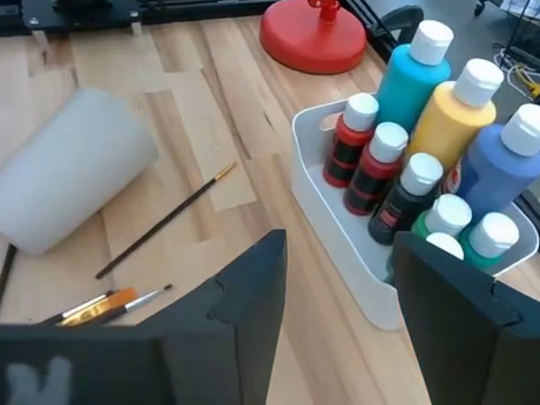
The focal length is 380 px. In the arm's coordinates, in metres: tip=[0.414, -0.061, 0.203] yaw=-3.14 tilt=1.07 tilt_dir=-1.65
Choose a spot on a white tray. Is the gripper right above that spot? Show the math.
White tray: pixel (325, 207)
Going straight down, the gripper lands: below the picture
Offset right in the picture: about 0.023 m
Offset up in the picture: about 0.138 m
Picture right, in the arm's axes = (cos(yaw), sin(yaw)) = (cos(-3.14), sin(-3.14)) = (-1.000, -0.002)
Picture up, in the arm's axes = (-sin(yaw), cos(yaw)) = (0.002, -1.000)
Move = offset right * picture right + offset up * picture up = 0.023 * (-1.000, -0.002) + 0.138 * (0.002, -1.000) = (-0.023, -0.138) m
New position = tip + move = (0.414, -0.061) + (-0.023, -0.138) = (0.391, -0.199) m
Distance to move = sqrt((-0.023)^2 + (-0.138)^2) = 0.140 m
Lined up (within 0.02 m)? 0.140 >= 0.02, so no
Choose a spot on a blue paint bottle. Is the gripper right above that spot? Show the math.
Blue paint bottle: pixel (419, 71)
Going straight down, the gripper lands: below the picture
Offset right in the picture: about 0.082 m
Offset up in the picture: about 0.208 m
Picture right, in the arm's axes = (cos(yaw), sin(yaw)) = (cos(-3.14), sin(-3.14)) = (-1.000, -0.002)
Picture up, in the arm's axes = (-sin(yaw), cos(yaw)) = (0.002, -1.000)
Move = offset right * picture right + offset up * picture up = 0.082 * (-1.000, -0.002) + 0.208 * (0.002, -1.000) = (-0.082, -0.208) m
New position = tip + move = (0.414, -0.061) + (-0.082, -0.208) = (0.332, -0.269) m
Distance to move = sqrt((-0.082)^2 + (-0.208)^2) = 0.224 m
Lined up (within 0.02 m)? 0.224 >= 0.02, so no
